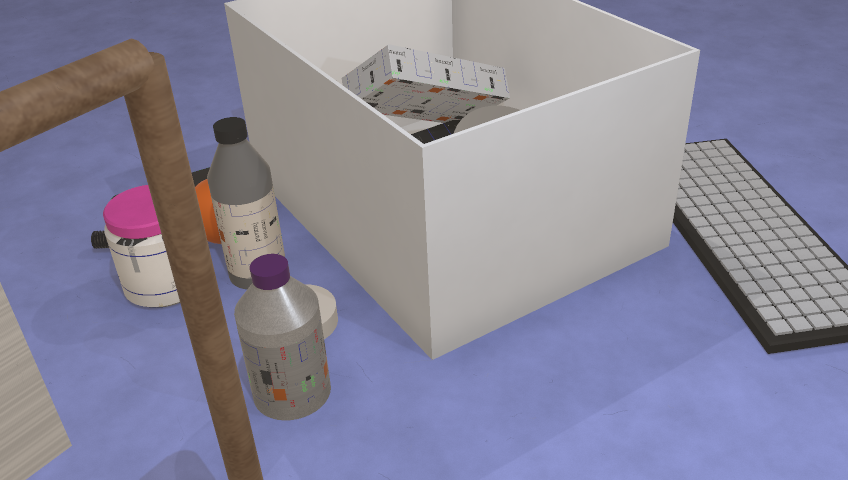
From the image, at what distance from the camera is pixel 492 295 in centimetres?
76.3

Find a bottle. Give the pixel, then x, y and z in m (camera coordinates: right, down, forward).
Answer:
(282,341), at (-0.111, 0.080, 0.657)

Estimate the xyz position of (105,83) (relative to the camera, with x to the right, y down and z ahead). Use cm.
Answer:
(-12.8, -6.3, 33.6)

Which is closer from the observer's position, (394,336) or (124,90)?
(124,90)

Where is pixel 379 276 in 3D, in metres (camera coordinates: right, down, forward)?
(-0.043, 0.035, 0.800)

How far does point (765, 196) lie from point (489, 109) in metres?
0.32

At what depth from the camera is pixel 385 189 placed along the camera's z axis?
0.72 m

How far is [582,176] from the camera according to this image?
75.2 cm

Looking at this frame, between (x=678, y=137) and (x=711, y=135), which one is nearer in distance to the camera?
(x=678, y=137)

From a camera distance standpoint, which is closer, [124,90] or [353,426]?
[124,90]

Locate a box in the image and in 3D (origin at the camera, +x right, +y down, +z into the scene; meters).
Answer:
(426,84), at (0.003, -0.166, 0.893)

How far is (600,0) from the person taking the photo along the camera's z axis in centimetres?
148.8

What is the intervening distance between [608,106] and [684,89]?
96mm

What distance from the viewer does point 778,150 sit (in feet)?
3.41

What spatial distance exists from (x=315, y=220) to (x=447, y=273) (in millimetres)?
238

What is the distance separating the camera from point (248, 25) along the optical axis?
34.20 inches

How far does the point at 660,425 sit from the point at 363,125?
35.1 centimetres

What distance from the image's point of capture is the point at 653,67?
73.4cm

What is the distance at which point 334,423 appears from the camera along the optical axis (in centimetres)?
70.3
